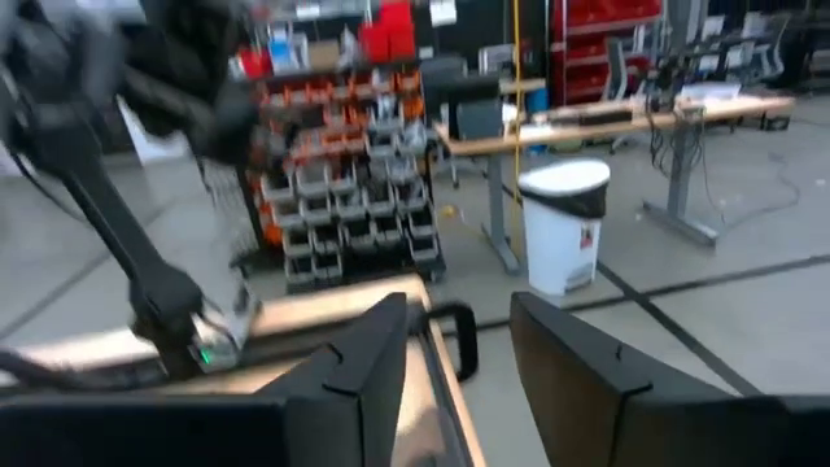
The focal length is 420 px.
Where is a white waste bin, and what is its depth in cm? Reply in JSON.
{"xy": [563, 188], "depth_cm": 193.9}
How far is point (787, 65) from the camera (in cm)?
477.3
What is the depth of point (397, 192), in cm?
228.2
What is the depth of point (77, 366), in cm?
66.1
